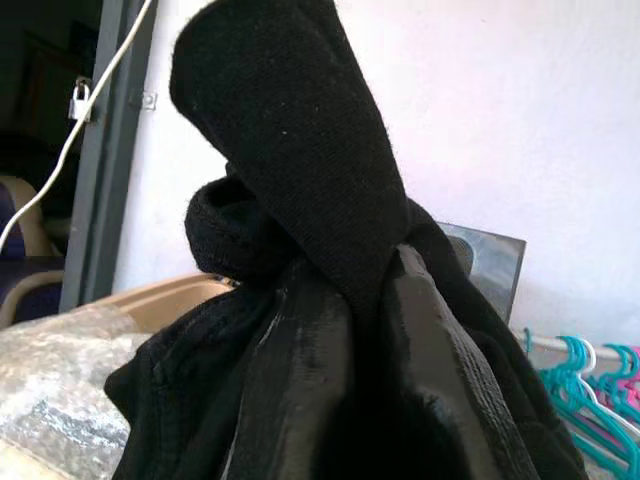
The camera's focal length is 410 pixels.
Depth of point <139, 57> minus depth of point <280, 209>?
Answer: 722 millimetres farther.
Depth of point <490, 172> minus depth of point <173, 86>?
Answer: 593 millimetres farther.
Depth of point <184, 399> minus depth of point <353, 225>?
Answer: 20 millimetres farther.
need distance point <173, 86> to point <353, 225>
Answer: Somewhere around 40 millimetres.
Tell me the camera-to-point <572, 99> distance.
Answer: I'd say 634 millimetres.
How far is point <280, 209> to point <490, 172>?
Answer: Around 667 millimetres, point to point.
